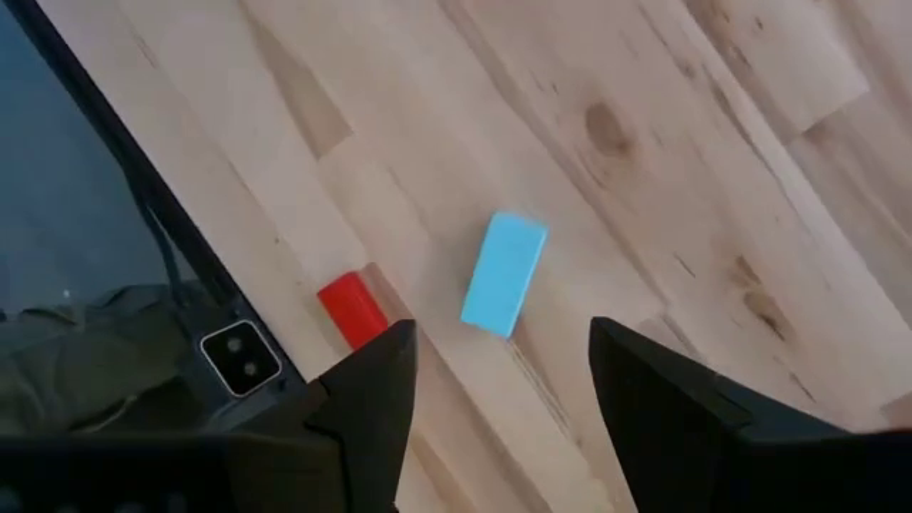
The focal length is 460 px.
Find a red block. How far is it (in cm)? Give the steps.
Location: (346, 298)
Edges: (335, 321), (372, 297)
Apparent span = sqrt((372 - 335)**2 + (321 - 297)**2) = 44 px
Real span ~ 2.7 cm
Depth = focal length * real span / apparent span = 460 * 2.7 / 44 = 28.2 cm
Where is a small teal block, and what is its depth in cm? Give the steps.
Location: (515, 240)
Edges: (482, 329), (522, 217)
Apparent span = sqrt((522 - 482)**2 + (329 - 217)**2) = 119 px
Real span ~ 6.4 cm
Depth = focal length * real span / apparent span = 460 * 6.4 / 119 = 24.7 cm
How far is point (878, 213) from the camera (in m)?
0.228
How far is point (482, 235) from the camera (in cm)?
27.6
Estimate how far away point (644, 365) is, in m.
0.079
